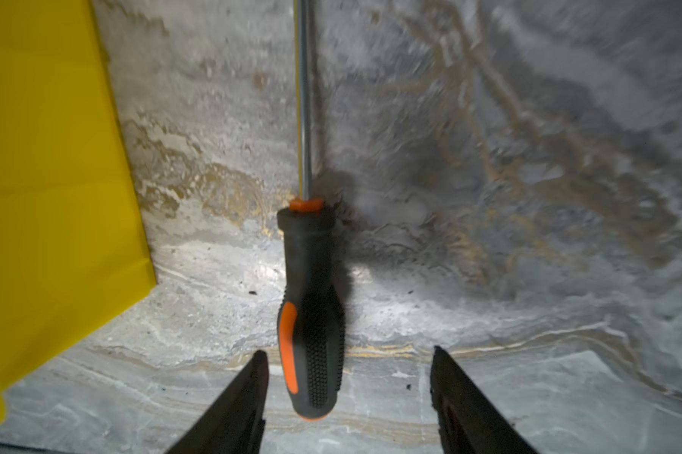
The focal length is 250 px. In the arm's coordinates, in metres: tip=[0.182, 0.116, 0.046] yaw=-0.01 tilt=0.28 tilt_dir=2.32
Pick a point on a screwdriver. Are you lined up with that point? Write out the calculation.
Screwdriver: at (311, 314)
Where the gripper would land: (364, 305)
Offset right in the picture ≈ -0.019 m
Offset up in the picture ≈ 0.010 m (measured in the arm's xy plane; from this camera angle, the point appears below the landing spot)
Picture right, in the arm's axes = (cos(yaw), sin(yaw)) = (cos(-0.01), sin(-0.01)) = (1.000, -0.010)
Picture up, in the arm's axes = (-sin(yaw), cos(yaw)) = (0.010, 1.000)
Move = offset right × picture right + offset up × picture up = -0.019 × (1.000, -0.010) + 0.010 × (0.010, 1.000) = (-0.019, 0.010) m
New position = tip + move = (0.182, 0.116) + (-0.019, 0.010) = (0.163, 0.126) m
Length of the move = √((-0.019)² + 0.010²) = 0.021 m
Lined up (within 0.02 m)? 0.021 ≥ 0.02, so no
